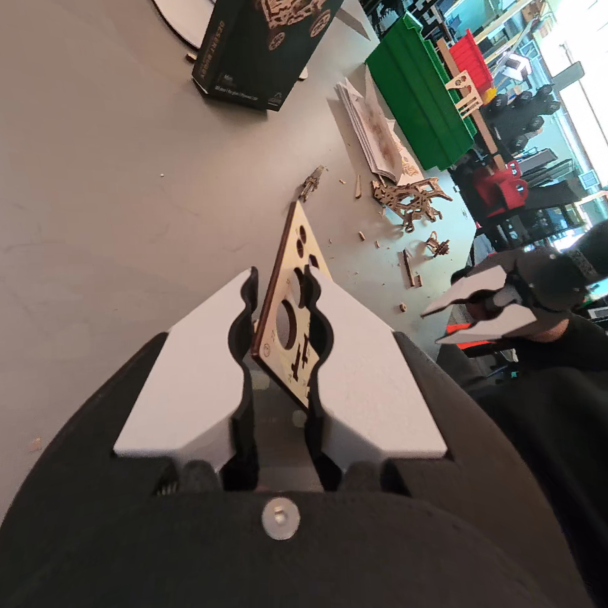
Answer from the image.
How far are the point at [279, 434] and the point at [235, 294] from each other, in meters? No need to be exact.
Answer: 0.11 meters.
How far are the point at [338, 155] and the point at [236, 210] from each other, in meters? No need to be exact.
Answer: 0.23 meters.
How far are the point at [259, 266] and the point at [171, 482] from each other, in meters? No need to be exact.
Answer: 0.18 meters.
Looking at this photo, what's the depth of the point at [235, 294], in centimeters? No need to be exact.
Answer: 11 centimeters.
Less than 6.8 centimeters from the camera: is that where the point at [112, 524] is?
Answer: Yes.
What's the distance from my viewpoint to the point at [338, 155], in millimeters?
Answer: 398 millimeters.
